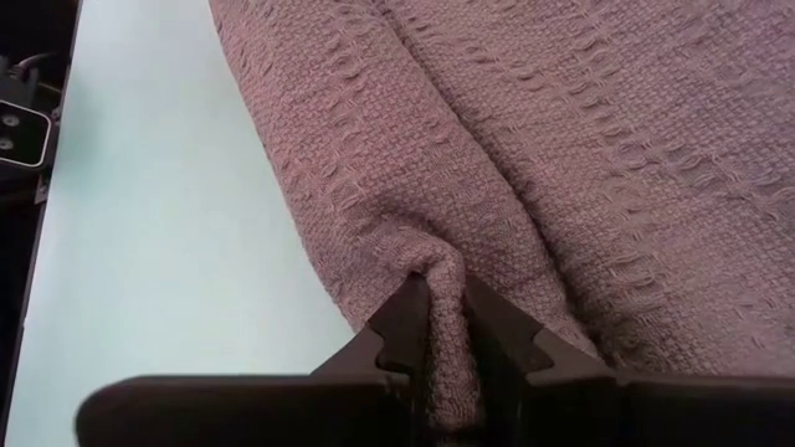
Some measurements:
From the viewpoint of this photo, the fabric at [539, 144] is 12.9 cm away.
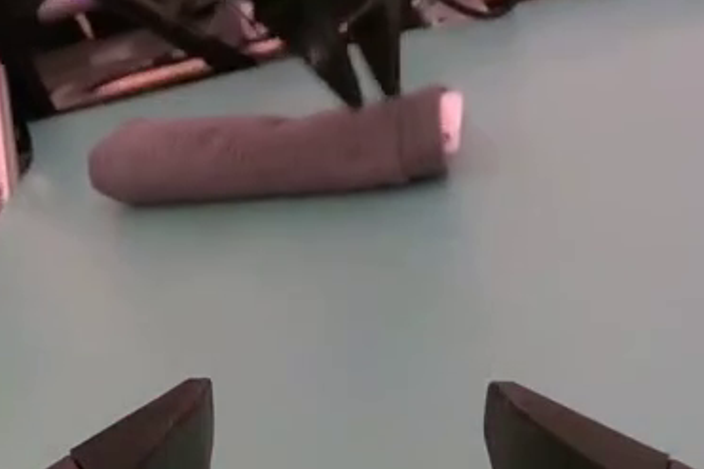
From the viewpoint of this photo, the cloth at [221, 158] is 40.6 cm away.
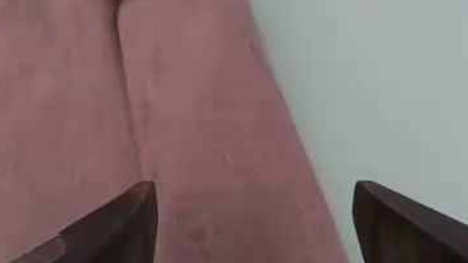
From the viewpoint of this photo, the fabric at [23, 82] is 22.6 cm away.
